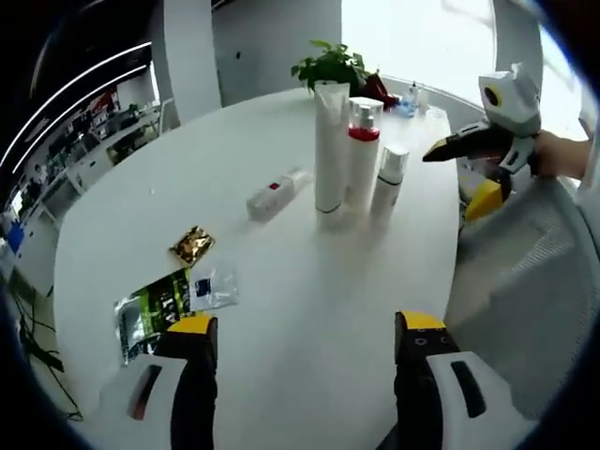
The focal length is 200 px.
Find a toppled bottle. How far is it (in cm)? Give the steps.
Location: (275, 195)
Opposite edges: (269, 184), (286, 205)
Size in the image = √((286 − 269)² + (205 − 184)²) = 27 px
Actual size ≈ 4.3 cm
Depth = focal length × actual size / size in the image = 200 × 4.3 / 27 = 31.9 cm
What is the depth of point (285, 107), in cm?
81.2
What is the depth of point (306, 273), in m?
0.232
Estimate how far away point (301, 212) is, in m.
0.305
